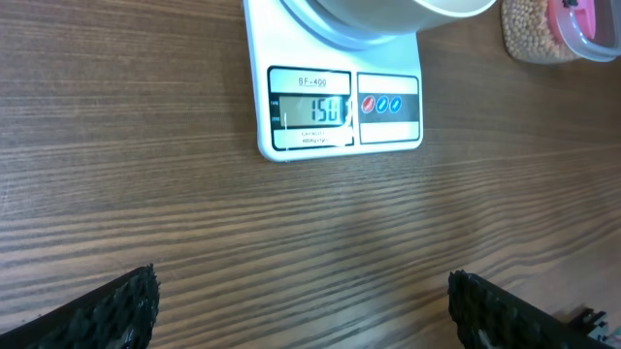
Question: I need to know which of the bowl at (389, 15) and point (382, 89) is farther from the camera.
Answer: point (382, 89)

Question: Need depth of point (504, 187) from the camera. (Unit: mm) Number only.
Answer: 360

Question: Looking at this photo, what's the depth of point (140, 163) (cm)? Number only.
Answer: 18

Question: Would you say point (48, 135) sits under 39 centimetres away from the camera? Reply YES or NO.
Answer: YES

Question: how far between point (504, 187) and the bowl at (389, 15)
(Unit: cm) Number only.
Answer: 28

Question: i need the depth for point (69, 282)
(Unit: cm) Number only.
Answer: 16

